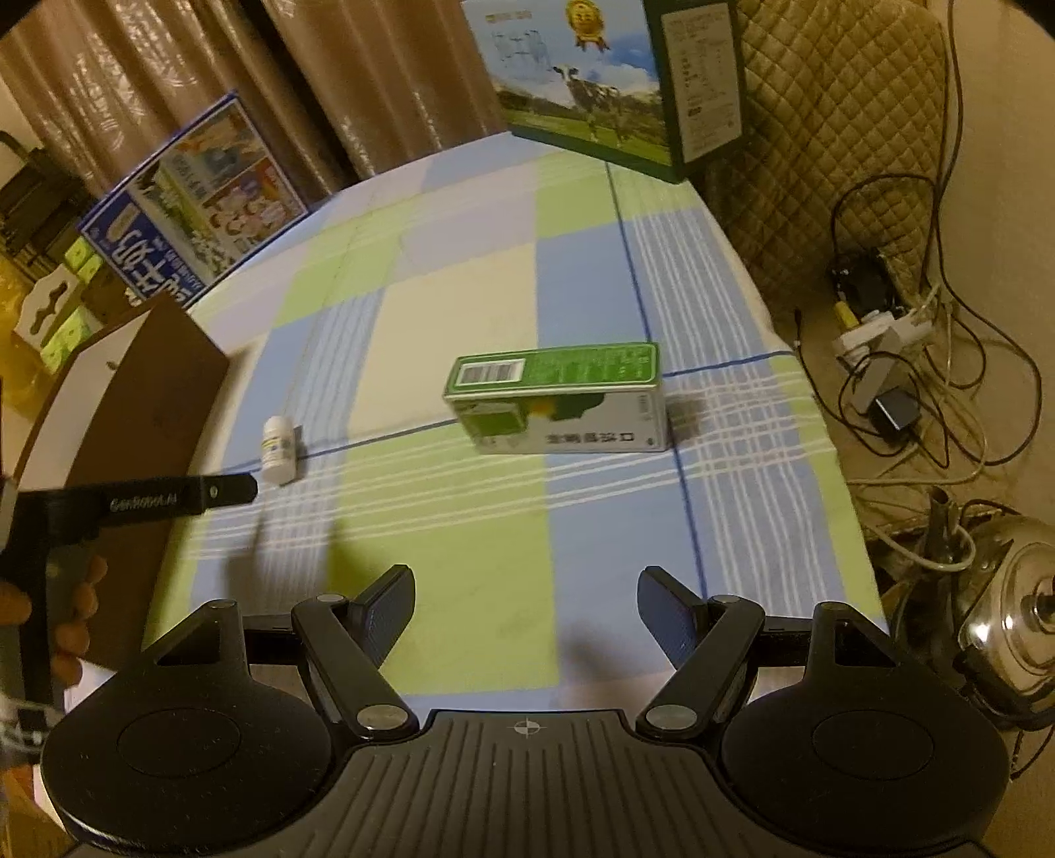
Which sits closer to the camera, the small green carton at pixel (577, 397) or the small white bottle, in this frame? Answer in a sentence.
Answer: Between the small green carton at pixel (577, 397) and the small white bottle, the lens is nearest to the small green carton.
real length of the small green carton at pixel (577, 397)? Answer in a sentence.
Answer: The longest measurement of the small green carton at pixel (577, 397) is around 11.3 cm.
